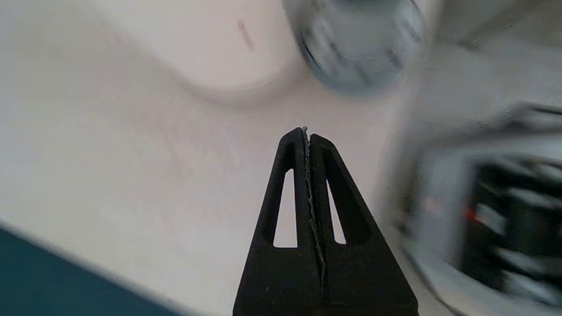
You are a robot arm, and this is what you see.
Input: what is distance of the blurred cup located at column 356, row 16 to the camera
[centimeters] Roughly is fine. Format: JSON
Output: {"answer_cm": 28}
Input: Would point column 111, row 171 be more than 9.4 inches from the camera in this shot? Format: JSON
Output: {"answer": true}
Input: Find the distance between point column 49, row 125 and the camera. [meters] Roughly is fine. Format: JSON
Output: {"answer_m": 0.52}
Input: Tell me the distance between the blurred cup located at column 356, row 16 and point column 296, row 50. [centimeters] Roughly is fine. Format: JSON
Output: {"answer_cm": 10}
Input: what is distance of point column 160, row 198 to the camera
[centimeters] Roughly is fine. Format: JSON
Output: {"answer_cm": 46}
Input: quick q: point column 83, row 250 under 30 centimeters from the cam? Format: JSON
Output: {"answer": false}
